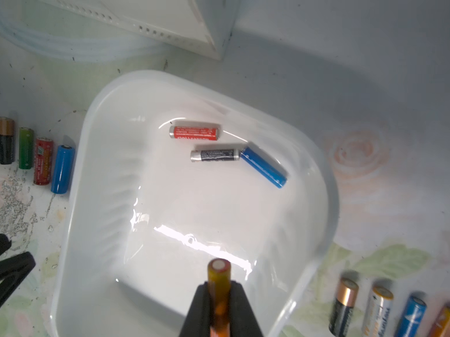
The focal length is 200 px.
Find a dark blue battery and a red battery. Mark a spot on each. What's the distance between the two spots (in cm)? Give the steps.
Dark blue battery: pixel (66, 151), depth ≈ 20.5 cm
Red battery: pixel (42, 144), depth ≈ 20.9 cm
Gap in the image plane ≈ 2.9 cm
Depth gap = 20.9 - 20.5 = 0.4 cm
Total distance = sqrt(gap in the image plane^2 + depth gap^2) = sqrt(2.9^2 + 0.4^2) = 2.9 cm
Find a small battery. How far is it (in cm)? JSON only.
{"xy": [381, 297], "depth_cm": 15.9}
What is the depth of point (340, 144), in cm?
15.5
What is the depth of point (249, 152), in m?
0.16
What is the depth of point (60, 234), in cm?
23.9
